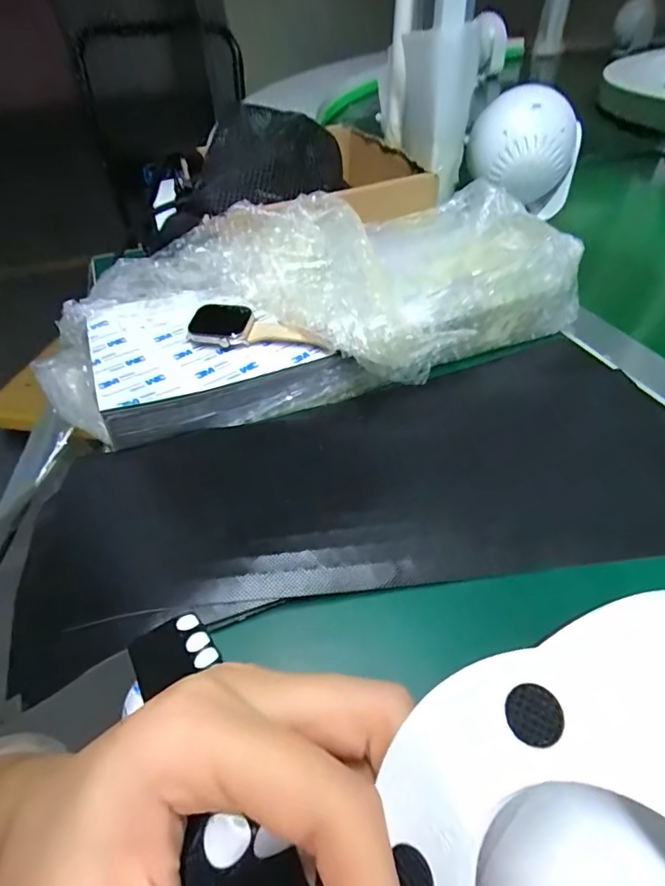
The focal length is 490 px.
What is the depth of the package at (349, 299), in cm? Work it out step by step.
Endpoints: (33, 367), (581, 241)
Physical size ≈ 40.5 cm
Size in pixels = sqrt((581 - 33)^2 + (367 - 241)^2) = 562 px
Distance = focal length * physical size / size in pixels = 490 * 40.5 / 562 = 35.3 cm
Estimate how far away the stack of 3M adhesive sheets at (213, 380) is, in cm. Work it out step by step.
Endpoints: (99, 412), (341, 360)
Physical size ≈ 17.4 cm
Size in pixels = sqrt((341 - 99)^2 + (412 - 360)^2) = 248 px
Distance = focal length * physical size / size in pixels = 490 * 17.4 / 248 = 34.4 cm
